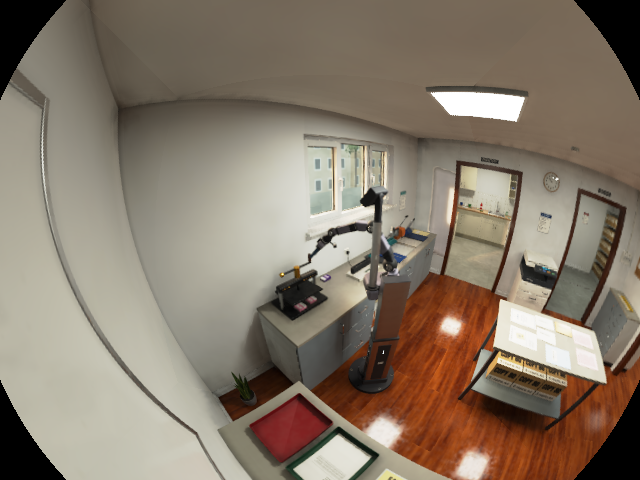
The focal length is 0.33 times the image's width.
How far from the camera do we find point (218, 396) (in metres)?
1.533

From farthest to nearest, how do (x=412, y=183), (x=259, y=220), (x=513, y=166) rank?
(x=412, y=183) > (x=513, y=166) > (x=259, y=220)

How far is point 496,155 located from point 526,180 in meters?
0.632

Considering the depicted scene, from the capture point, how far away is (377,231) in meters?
1.187

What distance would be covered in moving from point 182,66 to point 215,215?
94.5 cm

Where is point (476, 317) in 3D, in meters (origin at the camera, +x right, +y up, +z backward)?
(2.325, -1.151, -2.373)

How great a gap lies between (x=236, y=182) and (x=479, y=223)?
6.120 meters

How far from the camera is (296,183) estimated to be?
5.524 ft

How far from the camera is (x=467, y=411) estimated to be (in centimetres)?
117.7

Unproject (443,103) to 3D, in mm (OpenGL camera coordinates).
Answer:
(838, 926, -1044)

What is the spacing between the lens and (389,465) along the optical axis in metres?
0.515

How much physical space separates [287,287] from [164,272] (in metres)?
0.916

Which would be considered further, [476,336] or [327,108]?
[476,336]

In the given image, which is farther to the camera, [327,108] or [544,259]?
[544,259]

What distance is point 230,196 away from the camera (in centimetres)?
132.0

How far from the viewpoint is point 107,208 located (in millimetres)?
484

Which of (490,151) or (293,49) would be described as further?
(490,151)

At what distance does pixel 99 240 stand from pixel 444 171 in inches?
158.44

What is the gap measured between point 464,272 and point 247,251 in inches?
161.15

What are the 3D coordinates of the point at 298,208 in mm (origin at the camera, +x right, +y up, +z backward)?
(-182, 267, -1766)

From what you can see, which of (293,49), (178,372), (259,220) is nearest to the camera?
(293,49)

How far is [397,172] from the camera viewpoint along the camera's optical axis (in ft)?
9.412

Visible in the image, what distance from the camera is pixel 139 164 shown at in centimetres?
83.5
